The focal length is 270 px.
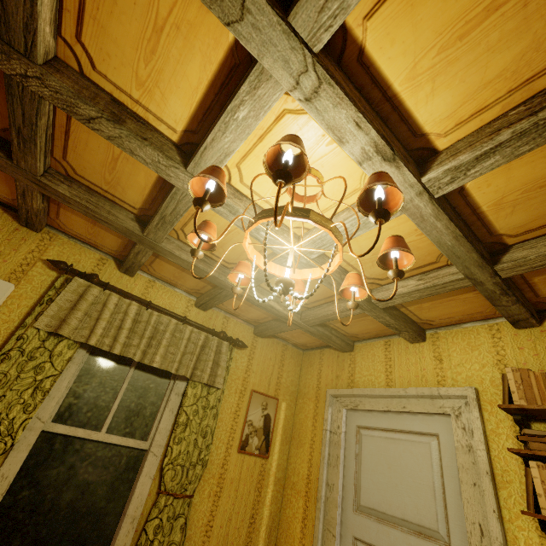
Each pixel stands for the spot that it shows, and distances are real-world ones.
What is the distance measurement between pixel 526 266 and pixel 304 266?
132 cm

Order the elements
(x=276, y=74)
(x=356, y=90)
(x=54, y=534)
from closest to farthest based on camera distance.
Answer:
(x=276, y=74) → (x=356, y=90) → (x=54, y=534)

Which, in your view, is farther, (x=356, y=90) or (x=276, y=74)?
(x=356, y=90)

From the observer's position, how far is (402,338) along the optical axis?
2.87 meters

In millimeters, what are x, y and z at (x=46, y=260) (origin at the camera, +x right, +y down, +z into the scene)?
(-1995, -109, 2404)

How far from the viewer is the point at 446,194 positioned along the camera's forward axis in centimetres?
144

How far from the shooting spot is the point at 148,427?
2.56 metres

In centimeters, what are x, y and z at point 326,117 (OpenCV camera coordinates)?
(22, -64, 112)

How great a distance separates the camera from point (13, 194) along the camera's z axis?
7.28 ft

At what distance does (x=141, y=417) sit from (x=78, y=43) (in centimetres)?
274

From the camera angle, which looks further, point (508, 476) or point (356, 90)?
point (508, 476)

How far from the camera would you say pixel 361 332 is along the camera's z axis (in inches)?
121

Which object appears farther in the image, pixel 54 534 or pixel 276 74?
pixel 54 534

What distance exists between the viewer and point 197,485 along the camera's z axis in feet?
8.25

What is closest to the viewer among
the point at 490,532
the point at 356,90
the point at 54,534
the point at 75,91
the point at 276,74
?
the point at 276,74

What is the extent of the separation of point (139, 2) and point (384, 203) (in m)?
1.19

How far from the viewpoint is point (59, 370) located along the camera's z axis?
7.04 ft

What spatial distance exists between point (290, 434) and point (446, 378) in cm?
197

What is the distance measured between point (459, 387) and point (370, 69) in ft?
7.77

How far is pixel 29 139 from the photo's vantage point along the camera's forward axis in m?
1.55

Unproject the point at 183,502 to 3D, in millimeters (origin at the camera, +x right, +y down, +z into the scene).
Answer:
(-778, 2007, 2383)

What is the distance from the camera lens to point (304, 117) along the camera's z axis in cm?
126

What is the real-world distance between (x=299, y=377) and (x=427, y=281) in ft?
7.82
